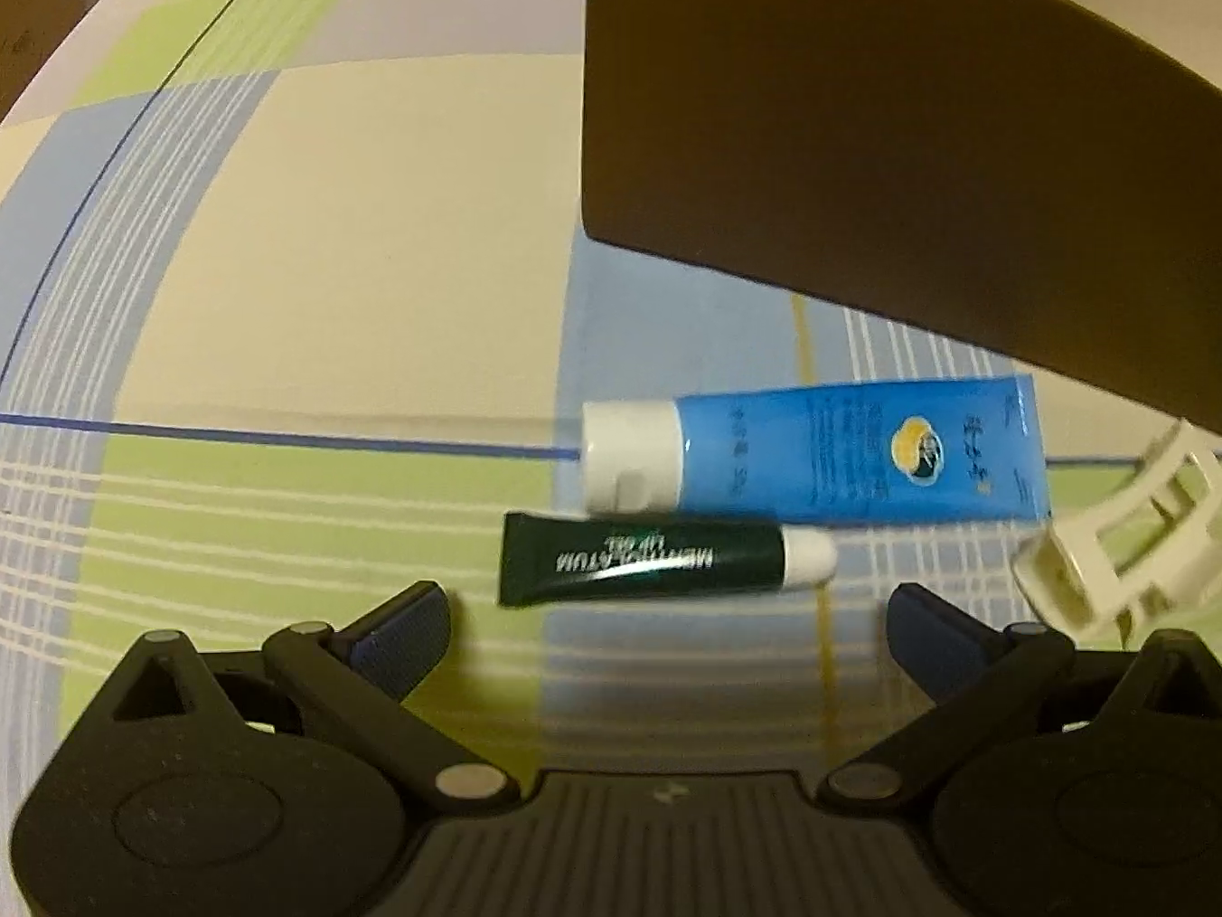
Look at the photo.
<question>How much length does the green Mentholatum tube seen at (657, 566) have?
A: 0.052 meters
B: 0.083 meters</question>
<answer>B</answer>
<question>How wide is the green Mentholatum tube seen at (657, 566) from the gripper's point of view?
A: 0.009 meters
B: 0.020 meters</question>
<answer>B</answer>
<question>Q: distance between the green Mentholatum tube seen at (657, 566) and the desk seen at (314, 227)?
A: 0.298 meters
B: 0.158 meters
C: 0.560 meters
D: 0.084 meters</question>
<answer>B</answer>
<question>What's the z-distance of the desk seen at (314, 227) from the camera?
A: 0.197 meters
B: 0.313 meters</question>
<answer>A</answer>
